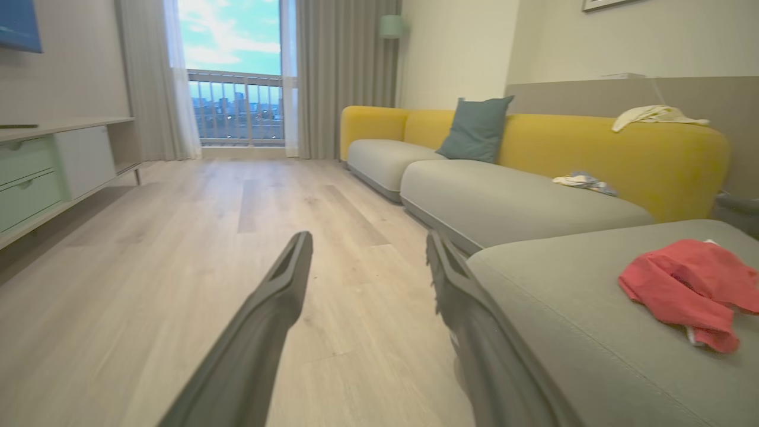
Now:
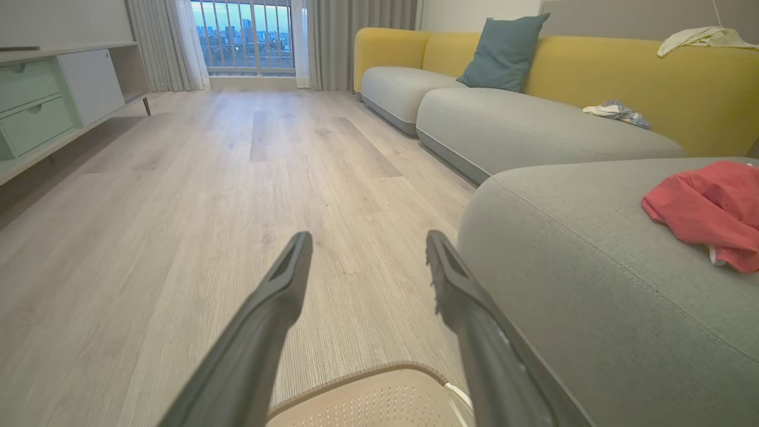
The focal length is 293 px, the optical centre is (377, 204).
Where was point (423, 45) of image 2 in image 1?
[403, 121]
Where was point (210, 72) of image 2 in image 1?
[202, 143]
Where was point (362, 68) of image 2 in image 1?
[348, 140]
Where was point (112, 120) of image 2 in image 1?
[101, 191]
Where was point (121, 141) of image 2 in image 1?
[107, 212]
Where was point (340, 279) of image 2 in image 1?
[329, 362]
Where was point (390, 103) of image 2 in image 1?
[376, 172]
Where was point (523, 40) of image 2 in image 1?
[493, 118]
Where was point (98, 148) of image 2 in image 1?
[83, 219]
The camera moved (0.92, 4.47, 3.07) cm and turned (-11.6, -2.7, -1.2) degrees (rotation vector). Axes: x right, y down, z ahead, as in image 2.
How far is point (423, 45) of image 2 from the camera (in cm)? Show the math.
Same point in image 1: (403, 121)
Lens distortion: small
Corrected for the turn = (403, 121) rotated by (11.6, 2.7, 1.2) degrees = (422, 52)
Parallax in y = 52 - 45 = 7 px, too small to triangulate
Depth ≈ 281.1 cm
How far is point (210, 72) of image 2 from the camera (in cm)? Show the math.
Same point in image 1: (202, 143)
Lens distortion: small
Corrected for the turn = (202, 143) rotated by (11.6, 2.7, 1.2) degrees = (211, 76)
Parallax in y = 76 - 72 = 4 px, too small to triangulate
Depth ≈ 332.7 cm
